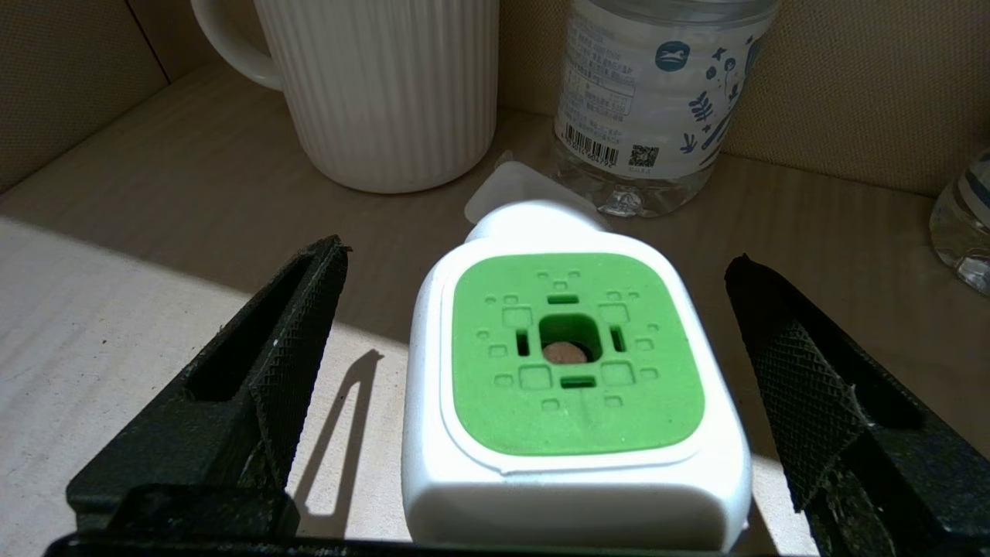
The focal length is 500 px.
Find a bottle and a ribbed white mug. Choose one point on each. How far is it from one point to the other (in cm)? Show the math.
Bottle: pixel (661, 52), depth ~ 16.8 cm
Ribbed white mug: pixel (383, 70), depth ~ 19.4 cm
Offset across the image ~ 10.0 cm
Depth offset = 19.4 - 16.8 = 2.6 cm
Straight-line distance = sqrt(offset across the image**2 + depth offset**2) = sqrt(10.0**2 + 2.6**2) = 10.3 cm
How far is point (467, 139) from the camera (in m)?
0.24
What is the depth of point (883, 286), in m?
0.20
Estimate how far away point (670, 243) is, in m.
0.22
